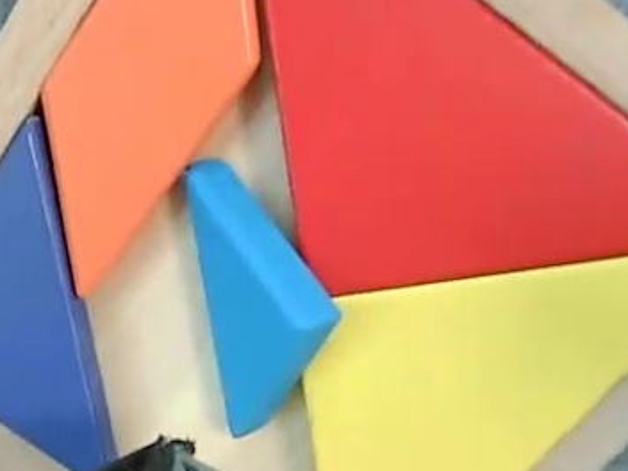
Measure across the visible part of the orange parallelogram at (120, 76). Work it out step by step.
True span ≈ 2.5 cm
Edge pixels: (68, 43), (209, 133)
Apparent span = √((209 − 68)² + (133 − 43)²) = 167 px
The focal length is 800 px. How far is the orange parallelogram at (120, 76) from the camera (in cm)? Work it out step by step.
Distance = focal length × true span ÷ apparent span = 800 × 2.5 ÷ 167 = 12.0 cm
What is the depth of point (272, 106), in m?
0.130
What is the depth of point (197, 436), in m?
0.150
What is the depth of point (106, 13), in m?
0.121
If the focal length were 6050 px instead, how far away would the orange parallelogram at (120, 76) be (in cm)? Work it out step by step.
Distance = focal length × true span ÷ apparent span = 6050 × 2.5 ÷ 167 = 90.6 cm
